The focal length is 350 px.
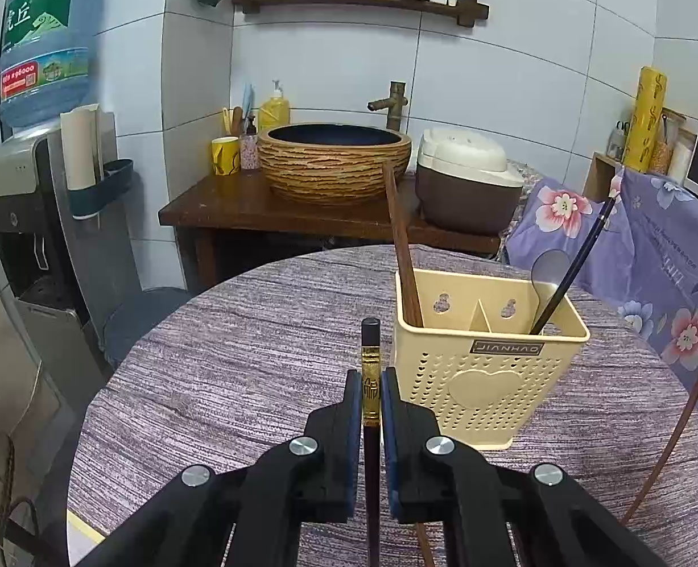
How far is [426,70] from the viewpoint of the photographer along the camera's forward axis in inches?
36.19

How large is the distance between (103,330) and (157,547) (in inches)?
36.60

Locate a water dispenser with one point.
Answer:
(44, 79)

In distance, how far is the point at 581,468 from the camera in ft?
0.850

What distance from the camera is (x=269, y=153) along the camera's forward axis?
726 mm

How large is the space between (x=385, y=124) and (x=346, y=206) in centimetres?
44.3

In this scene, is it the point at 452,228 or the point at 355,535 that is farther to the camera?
the point at 452,228

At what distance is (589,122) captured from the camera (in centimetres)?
91.5

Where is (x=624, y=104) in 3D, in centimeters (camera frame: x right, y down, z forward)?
(98.8, -66.5, 84.3)

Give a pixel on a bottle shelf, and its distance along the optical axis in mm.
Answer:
[360,5], 816 mm

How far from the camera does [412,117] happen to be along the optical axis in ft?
3.318

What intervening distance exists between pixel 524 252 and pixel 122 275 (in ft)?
3.417

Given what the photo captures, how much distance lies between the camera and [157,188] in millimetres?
775

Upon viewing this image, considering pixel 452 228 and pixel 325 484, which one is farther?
pixel 452 228

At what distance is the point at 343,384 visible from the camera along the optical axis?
1.175 ft

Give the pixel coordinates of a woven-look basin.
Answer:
[334,158]

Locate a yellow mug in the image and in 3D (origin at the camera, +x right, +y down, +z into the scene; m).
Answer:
[224,156], at (-0.370, -0.376, 0.939)

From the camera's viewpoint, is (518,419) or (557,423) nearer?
(518,419)

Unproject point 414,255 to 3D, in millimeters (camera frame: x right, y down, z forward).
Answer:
(112, -48, 593)

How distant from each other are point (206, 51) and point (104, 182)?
0.488 metres

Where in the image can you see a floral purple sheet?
(673, 261)

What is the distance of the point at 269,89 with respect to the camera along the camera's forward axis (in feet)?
3.233

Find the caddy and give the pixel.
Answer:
[485, 363]
